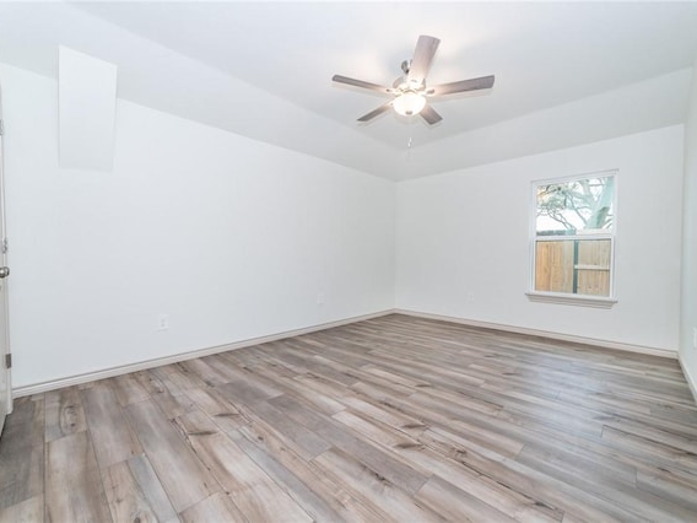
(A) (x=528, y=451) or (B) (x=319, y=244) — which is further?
(B) (x=319, y=244)

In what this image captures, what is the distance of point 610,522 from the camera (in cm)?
115

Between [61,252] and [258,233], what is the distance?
1.64 m

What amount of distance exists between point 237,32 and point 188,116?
113 centimetres

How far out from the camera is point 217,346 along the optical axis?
3.34m

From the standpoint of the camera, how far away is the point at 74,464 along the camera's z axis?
5.30ft

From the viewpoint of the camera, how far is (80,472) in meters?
1.56

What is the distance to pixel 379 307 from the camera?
5247 millimetres

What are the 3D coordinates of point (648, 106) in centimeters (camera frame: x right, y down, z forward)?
(283, -146, 280)

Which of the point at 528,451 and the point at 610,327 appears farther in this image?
the point at 610,327

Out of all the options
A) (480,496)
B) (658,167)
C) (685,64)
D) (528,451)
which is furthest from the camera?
(658,167)

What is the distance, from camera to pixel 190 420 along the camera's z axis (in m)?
2.01

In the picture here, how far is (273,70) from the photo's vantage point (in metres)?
2.69

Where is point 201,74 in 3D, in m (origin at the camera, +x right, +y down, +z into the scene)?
(-1.21, -1.56, 2.70)

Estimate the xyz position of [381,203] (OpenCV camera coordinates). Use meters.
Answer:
(0.57, -0.98, 5.23)

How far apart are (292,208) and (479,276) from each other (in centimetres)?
276

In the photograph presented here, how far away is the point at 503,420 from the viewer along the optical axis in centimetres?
189

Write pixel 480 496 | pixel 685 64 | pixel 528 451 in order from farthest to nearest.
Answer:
1. pixel 685 64
2. pixel 528 451
3. pixel 480 496

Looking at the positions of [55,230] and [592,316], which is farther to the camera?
[592,316]

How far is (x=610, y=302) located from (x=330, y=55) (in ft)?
12.4

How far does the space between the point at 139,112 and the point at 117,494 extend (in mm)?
2828

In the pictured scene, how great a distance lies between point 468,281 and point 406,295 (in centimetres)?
115

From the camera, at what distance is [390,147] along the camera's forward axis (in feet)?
14.5
